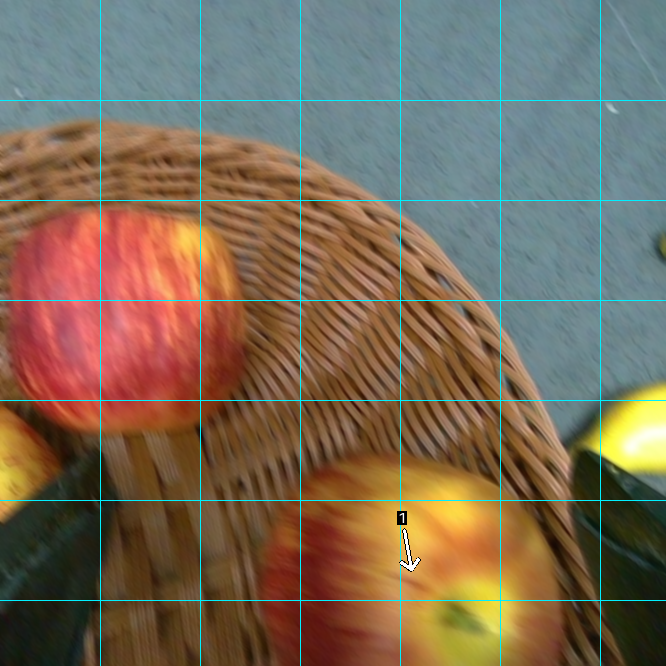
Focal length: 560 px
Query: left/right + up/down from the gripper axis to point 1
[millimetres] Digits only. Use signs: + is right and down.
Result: [19, 32]
